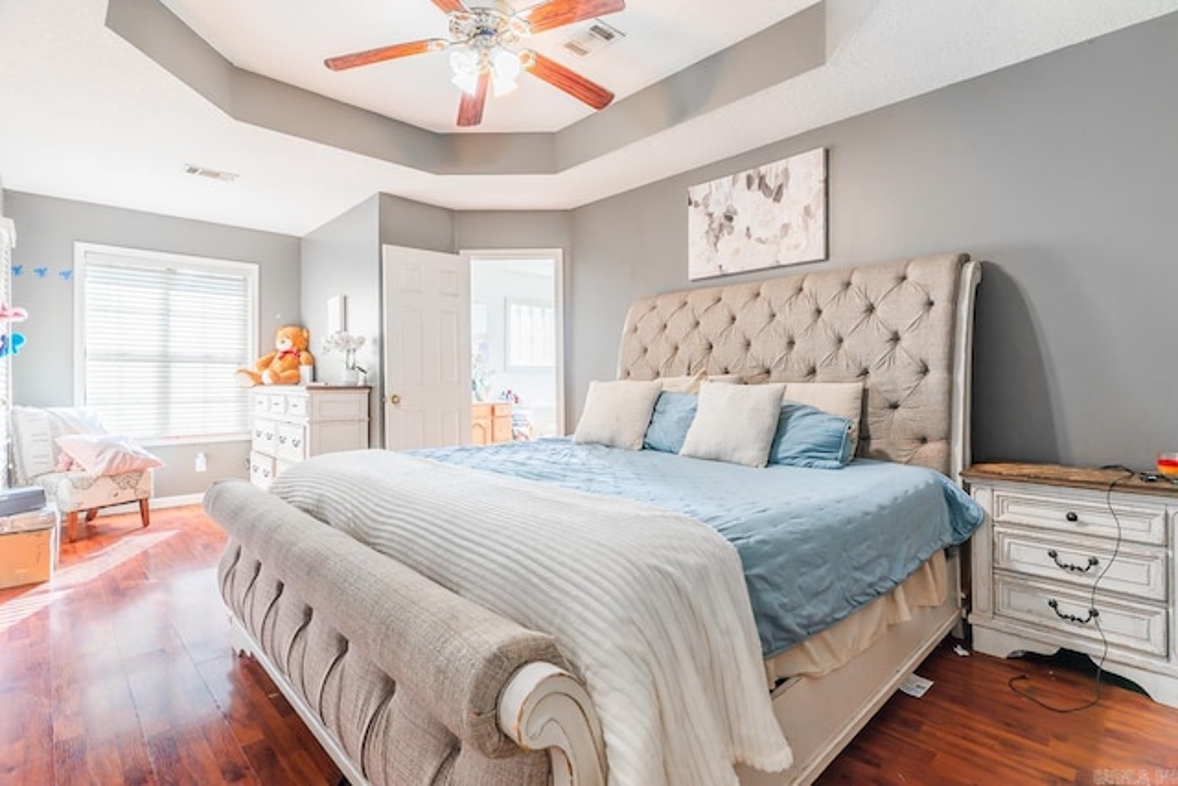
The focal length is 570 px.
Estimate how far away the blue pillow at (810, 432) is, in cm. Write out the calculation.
Opposite edges: (773, 438), (853, 437)
Physical size ~ 32.3 cm
Size in pixels = sqrt((853 - 773)**2 + (438 - 437)**2) = 80 px
Distance = focal length * physical size / size in pixels = 570 * 32.3 / 80 = 230.1 cm
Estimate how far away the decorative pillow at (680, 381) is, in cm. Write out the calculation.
Opposite edges: (660, 389), (706, 377)
Physical size ~ 25.1 cm
Size in pixels = sqrt((706 - 660)**2 + (389 - 377)**2) = 48 px
Distance = focal length * physical size / size in pixels = 570 * 25.1 / 48 = 298.1 cm
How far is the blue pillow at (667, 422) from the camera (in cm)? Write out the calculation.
Opposite edges: (681, 391), (662, 452)
Physical size ~ 30.7 cm
Size in pixels = sqrt((681 - 662)**2 + (452 - 391)**2) = 64 px
Distance = focal length * physical size / size in pixels = 570 * 30.7 / 64 = 273.4 cm
